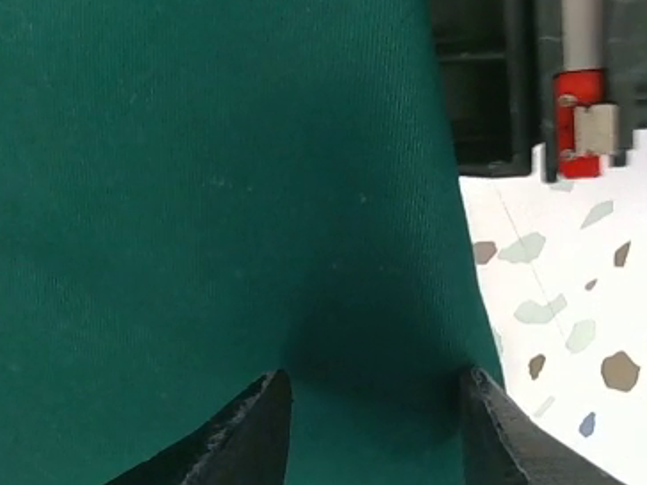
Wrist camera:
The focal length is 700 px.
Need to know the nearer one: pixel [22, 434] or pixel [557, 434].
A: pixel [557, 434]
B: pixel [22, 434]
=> B
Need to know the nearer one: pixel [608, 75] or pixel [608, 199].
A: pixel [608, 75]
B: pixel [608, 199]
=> A
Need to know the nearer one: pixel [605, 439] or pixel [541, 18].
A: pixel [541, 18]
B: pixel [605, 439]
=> A
